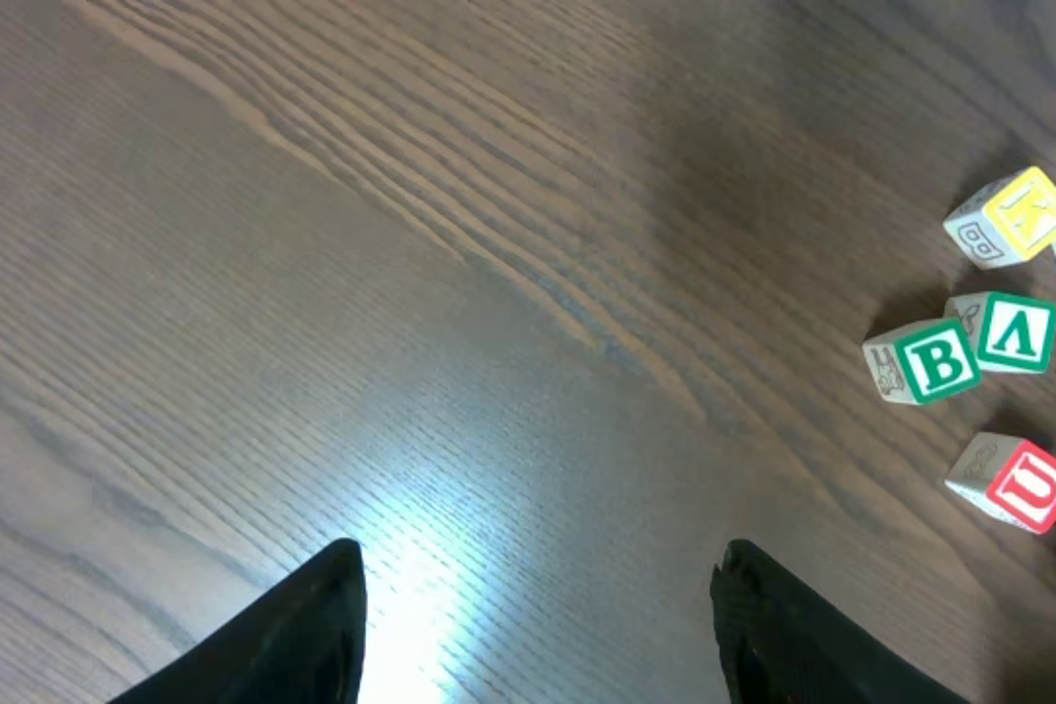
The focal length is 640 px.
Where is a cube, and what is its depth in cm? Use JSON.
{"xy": [1010, 221], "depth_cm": 26.8}
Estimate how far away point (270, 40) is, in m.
0.319
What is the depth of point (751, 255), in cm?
30.4
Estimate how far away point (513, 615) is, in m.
0.308
